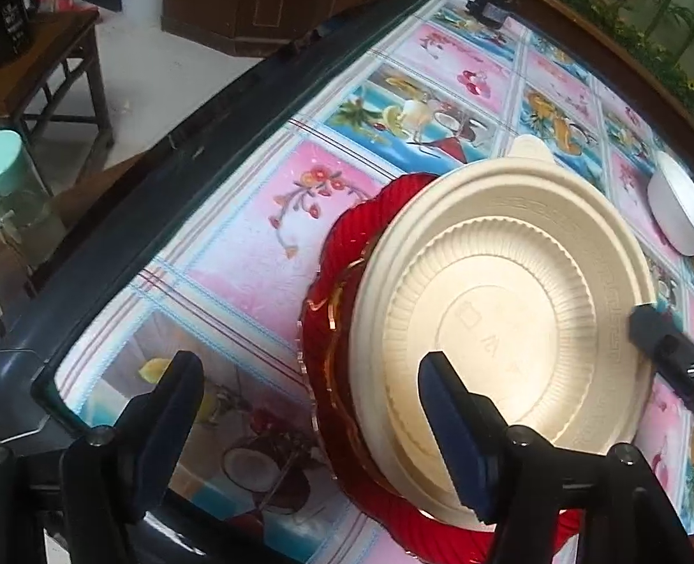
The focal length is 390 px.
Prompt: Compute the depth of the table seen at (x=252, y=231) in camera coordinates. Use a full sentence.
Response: The table seen at (x=252, y=231) sits 0.205 meters from the camera.

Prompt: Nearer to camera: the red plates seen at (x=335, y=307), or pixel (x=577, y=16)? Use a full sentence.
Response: Of the red plates seen at (x=335, y=307) and pixel (x=577, y=16), nearest the camera position is the red plates seen at (x=335, y=307).

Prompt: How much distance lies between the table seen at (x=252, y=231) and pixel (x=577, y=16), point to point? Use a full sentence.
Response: Between the table seen at (x=252, y=231) and pixel (x=577, y=16), the distance is 1.334 meters.

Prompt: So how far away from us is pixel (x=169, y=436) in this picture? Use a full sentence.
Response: Pixel (x=169, y=436) is at a depth of 0.083 meters.

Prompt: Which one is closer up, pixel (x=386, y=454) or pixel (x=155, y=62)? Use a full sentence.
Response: Between pixel (x=386, y=454) and pixel (x=155, y=62), the one that comes first in depth is pixel (x=386, y=454).

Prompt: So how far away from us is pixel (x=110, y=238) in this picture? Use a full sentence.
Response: The depth of pixel (x=110, y=238) is 0.177 meters.

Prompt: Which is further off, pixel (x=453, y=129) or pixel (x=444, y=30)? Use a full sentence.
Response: In terms of distance to the camera, between pixel (x=453, y=129) and pixel (x=444, y=30) the larger belongs to pixel (x=444, y=30).

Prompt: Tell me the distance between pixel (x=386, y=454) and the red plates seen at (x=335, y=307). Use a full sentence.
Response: A straight line from pixel (x=386, y=454) to the red plates seen at (x=335, y=307) would be 0.058 meters long.

